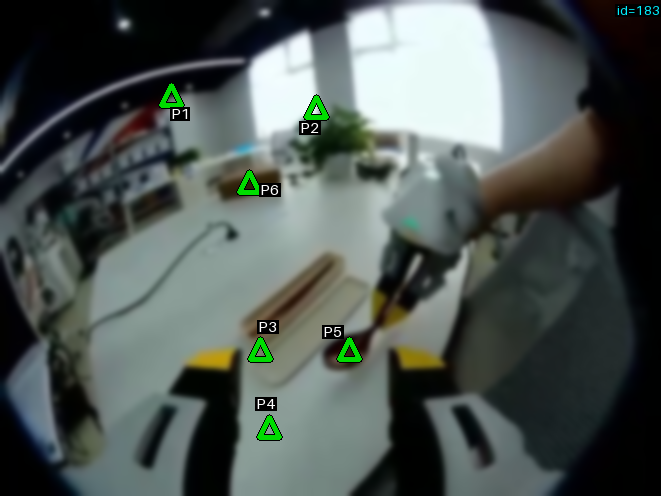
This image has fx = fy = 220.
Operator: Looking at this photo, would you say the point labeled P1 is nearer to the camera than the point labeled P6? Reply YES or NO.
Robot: NO
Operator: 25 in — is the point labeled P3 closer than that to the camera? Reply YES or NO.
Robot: YES
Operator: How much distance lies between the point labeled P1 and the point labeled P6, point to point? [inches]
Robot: 217.9 in
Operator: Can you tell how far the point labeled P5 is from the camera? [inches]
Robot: 8.2 in
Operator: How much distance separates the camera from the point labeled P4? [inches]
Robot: 7.8 in
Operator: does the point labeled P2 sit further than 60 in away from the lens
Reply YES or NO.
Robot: YES
